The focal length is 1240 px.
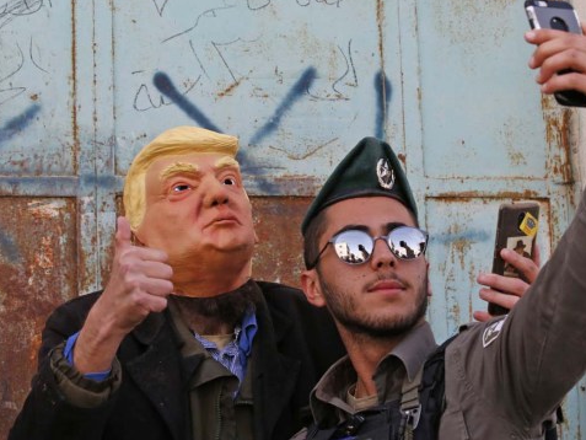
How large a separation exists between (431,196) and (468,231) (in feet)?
0.66

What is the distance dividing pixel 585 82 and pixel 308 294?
125cm

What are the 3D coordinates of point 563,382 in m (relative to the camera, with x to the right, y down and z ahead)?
(0.56, 0.34, 2.58)

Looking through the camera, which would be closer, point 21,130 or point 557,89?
point 557,89

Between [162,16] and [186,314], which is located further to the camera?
[162,16]

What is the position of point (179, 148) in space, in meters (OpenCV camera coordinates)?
(-0.34, -0.22, 3.74)

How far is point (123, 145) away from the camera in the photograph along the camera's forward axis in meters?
4.64

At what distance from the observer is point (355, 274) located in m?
3.14

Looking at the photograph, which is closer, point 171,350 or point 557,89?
point 557,89

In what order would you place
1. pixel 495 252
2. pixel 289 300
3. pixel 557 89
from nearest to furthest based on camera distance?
1. pixel 557 89
2. pixel 495 252
3. pixel 289 300

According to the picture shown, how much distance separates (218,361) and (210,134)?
710 mm

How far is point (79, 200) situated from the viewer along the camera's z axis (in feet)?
15.0

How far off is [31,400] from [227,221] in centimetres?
78

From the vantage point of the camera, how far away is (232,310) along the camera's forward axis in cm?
365

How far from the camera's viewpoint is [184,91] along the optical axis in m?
4.71

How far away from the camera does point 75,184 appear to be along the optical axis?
4588 millimetres

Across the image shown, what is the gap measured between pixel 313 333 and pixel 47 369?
0.95 meters

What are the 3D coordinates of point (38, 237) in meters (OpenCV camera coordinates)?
(-0.92, 0.06, 4.54)

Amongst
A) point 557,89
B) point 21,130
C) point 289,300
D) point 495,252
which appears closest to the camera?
point 557,89

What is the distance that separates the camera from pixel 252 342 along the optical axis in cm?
366

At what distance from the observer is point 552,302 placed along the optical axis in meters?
2.53

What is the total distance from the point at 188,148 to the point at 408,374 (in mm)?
1146

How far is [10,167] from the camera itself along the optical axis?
14.9ft
